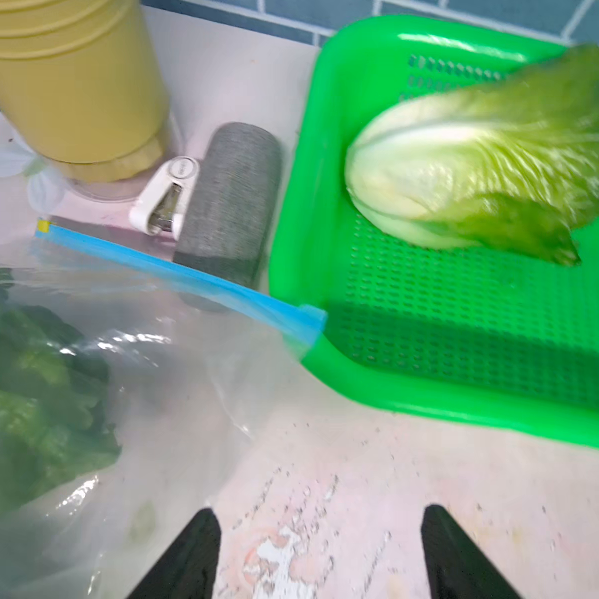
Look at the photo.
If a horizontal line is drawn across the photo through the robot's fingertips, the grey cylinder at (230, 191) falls above it.
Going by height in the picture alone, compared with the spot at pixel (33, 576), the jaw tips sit higher.
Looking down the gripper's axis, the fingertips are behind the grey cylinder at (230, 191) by 20.7 centimetres.
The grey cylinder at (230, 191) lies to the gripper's left.
